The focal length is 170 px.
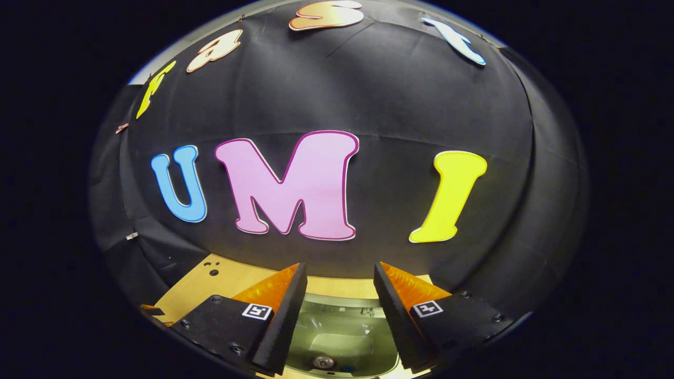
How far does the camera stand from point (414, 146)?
307mm

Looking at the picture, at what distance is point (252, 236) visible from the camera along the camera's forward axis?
1.530ft

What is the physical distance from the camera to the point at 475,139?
0.277m

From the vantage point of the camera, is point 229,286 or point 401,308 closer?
point 401,308

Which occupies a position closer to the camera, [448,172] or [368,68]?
[368,68]

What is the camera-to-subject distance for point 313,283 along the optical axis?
0.596 meters

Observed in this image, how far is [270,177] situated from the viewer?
0.359 metres

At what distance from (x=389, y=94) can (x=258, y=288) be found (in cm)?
38.3

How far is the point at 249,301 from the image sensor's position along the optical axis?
0.073 m

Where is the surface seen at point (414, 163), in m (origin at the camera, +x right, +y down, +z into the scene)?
(0.160, -0.073, 0.322)

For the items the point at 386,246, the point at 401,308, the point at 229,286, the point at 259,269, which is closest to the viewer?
the point at 401,308

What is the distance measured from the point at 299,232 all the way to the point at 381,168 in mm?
277

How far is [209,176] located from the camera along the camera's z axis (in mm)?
369

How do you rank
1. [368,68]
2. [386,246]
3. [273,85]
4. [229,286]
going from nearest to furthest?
1. [368,68]
2. [273,85]
3. [386,246]
4. [229,286]

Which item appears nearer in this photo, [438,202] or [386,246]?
[438,202]

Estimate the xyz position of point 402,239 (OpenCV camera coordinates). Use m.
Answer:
(0.176, 0.137, 0.422)

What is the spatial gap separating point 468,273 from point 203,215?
106.2 cm

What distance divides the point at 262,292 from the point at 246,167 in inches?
13.49

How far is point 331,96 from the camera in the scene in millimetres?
281

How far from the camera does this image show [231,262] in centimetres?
68.1

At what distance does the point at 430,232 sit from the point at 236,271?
0.823 meters

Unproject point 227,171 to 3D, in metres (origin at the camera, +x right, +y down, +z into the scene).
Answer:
(-0.278, -0.066, 0.359)

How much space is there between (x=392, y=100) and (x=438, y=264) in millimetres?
609
